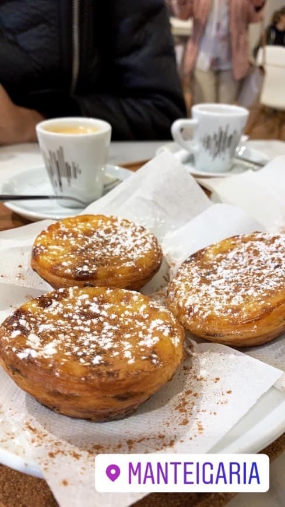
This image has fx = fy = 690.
### What is the distance between the camera and the white saucer at <232, 171>? I need it in millimetres.
approx. 635 mm

### is the cup handle at <178, 134> thinner than 10 mm across
no

### Do you know how wide the white espresso cup at <74, 157> is? I need it in millimetres.
approx. 71 mm

### The white saucer at <232, 171> to the golden brown pastry tart at <96, 253>, how far? I need it in millimetres.
approx. 222 mm

